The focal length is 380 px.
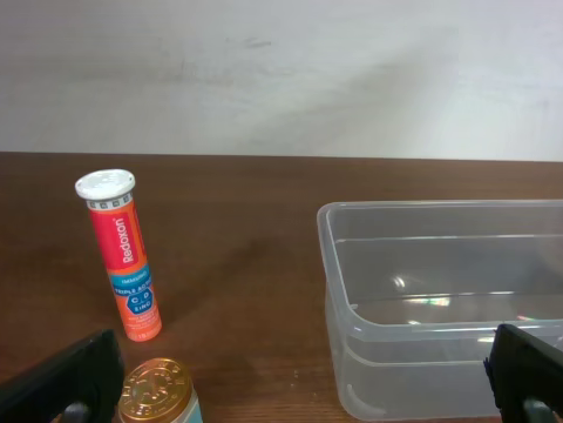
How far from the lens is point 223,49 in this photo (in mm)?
554

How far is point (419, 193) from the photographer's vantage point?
1.716 ft

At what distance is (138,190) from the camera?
0.526 metres

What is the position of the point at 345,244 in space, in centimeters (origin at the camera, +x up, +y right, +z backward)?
(-2.8, 5.3, -31.3)

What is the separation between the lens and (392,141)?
614 millimetres

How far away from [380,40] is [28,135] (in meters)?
0.561

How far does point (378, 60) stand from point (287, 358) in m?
0.447

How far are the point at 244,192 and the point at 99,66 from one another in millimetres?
285

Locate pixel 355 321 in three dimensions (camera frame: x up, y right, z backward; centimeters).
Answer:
(-6.1, 4.2, -20.9)

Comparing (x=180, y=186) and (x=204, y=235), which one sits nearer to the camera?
(x=204, y=235)

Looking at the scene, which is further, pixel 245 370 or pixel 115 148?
pixel 115 148

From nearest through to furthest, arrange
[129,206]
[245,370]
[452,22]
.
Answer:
[129,206], [245,370], [452,22]

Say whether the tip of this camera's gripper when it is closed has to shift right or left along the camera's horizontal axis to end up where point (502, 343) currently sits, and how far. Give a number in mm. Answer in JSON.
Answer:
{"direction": "right", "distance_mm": 47}

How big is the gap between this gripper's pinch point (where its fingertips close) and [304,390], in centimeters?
19.8

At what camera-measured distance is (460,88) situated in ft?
1.868

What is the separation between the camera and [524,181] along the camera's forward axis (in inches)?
21.78

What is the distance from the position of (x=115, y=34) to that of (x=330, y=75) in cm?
30.9

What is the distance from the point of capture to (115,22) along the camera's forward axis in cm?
54.1

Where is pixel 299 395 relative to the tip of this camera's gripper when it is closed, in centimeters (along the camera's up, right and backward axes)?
(-9.6, 0.7, -17.2)

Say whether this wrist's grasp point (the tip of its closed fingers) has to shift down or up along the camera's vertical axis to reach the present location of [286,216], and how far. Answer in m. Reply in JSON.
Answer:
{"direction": "up", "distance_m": 0.027}

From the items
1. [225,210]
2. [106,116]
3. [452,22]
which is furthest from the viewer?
[106,116]

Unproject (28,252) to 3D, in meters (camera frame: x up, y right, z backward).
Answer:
(-0.042, -0.261, -0.412)

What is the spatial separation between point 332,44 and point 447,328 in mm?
460

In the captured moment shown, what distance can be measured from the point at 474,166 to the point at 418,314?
37.5cm

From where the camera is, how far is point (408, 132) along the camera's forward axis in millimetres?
605

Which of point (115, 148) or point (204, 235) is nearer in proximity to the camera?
point (204, 235)

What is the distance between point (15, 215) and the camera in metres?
0.473
